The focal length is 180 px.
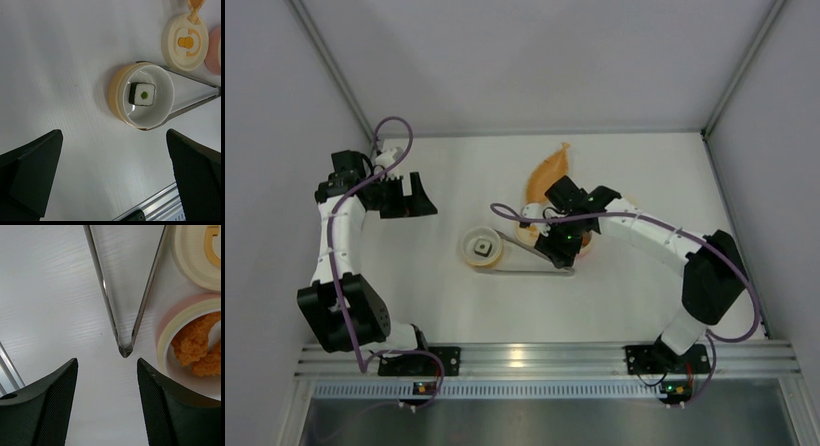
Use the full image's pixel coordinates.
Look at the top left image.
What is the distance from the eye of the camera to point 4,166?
0.076m

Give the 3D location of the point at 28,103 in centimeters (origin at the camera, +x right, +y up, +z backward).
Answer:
(-12.8, 1.1, -28.2)

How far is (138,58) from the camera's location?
34.8cm

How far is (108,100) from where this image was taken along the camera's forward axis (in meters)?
0.337

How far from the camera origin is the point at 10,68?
26.4cm

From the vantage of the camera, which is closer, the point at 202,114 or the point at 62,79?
the point at 62,79

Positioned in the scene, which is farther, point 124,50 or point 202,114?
point 202,114

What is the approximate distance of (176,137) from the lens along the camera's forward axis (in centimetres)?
12.6

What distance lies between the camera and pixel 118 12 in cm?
31.7

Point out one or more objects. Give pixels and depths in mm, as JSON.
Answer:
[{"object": "aluminium rail", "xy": [169, 203], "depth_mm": 456}, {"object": "cream bowl", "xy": [118, 98], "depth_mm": 301}]

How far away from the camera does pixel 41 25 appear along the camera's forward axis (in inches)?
10.66

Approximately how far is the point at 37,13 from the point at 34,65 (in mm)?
76

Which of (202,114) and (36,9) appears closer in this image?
(36,9)

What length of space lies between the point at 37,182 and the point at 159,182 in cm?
38.7

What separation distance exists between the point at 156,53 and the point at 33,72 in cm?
23.5

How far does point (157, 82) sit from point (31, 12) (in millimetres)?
236

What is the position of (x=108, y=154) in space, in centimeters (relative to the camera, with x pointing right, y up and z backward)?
(-0.4, -8.6, -35.8)

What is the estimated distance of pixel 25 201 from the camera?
0.298 feet
